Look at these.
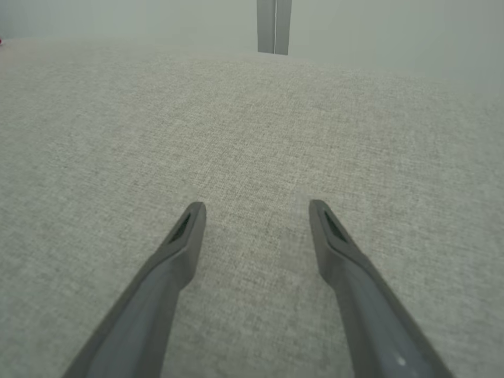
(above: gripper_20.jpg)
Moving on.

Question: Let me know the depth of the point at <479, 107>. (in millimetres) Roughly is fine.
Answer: 181

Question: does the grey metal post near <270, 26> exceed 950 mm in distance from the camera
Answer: no

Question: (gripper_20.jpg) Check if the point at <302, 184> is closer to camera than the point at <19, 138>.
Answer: yes

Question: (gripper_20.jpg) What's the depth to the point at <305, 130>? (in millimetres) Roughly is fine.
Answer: 161

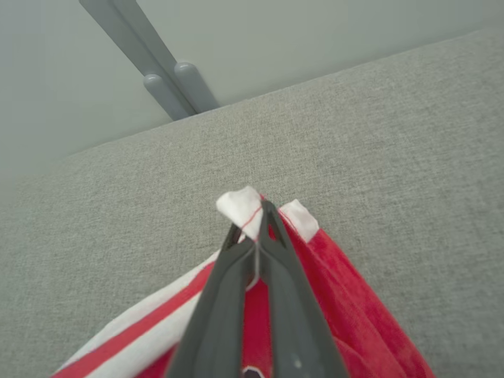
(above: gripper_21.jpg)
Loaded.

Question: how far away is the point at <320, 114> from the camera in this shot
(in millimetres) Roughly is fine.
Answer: 192

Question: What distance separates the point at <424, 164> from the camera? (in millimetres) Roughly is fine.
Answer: 149

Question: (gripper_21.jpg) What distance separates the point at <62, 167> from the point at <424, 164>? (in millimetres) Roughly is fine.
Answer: 311

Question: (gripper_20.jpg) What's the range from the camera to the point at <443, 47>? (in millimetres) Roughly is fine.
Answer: 453

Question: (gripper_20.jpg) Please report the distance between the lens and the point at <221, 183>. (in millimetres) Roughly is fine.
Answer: 131

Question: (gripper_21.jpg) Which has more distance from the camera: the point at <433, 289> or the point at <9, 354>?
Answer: point at <9, 354>

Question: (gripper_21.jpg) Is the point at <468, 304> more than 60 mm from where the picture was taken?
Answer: yes

